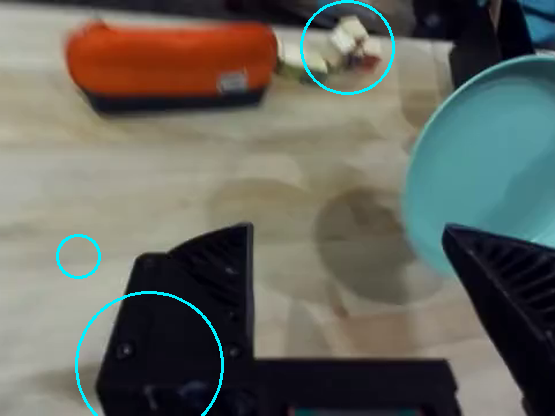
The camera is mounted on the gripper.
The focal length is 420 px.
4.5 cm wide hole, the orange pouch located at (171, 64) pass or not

nope

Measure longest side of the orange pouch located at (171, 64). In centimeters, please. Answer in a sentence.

Measured along its longest side, the orange pouch located at (171, 64) is about 23.1 cm.

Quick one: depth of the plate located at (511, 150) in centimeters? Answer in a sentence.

The camera is separated from the plate located at (511, 150) by 33.0 cm.

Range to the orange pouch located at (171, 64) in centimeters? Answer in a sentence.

The range from the camera to the orange pouch located at (171, 64) is 44.1 cm.

